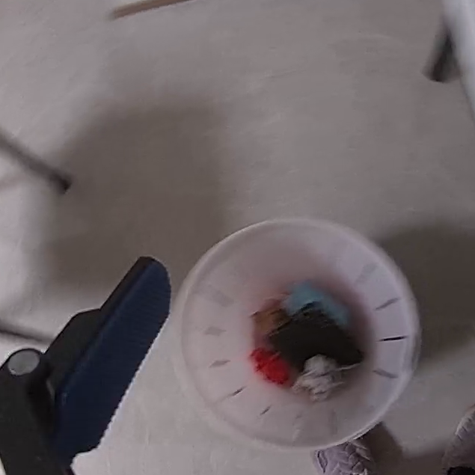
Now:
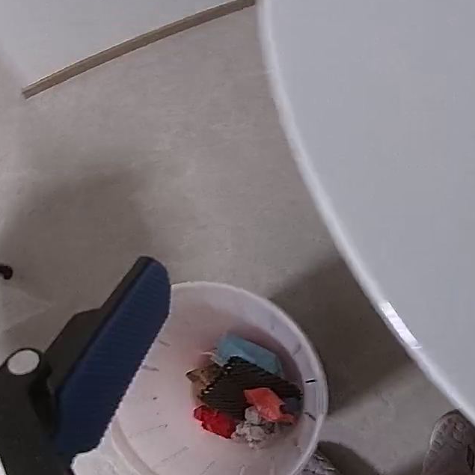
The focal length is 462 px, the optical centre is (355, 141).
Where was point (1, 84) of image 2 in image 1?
[89, 0]
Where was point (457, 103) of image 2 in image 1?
out of view
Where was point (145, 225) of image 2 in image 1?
[216, 163]
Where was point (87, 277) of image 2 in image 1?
[149, 204]
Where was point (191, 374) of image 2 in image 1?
[257, 315]
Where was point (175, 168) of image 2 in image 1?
[260, 113]
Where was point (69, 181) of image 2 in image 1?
[148, 106]
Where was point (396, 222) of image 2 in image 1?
out of view
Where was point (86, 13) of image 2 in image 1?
out of view
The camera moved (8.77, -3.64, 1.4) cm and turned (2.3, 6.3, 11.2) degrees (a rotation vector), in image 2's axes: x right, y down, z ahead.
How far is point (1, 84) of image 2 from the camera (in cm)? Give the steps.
In image 1: (89, 0)
Lens distortion: too large to triangulate
Depth by eye: about 122.5 cm
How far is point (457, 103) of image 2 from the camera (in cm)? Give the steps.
In image 1: out of view, so can't triangulate
Depth by eye: about 32.8 cm
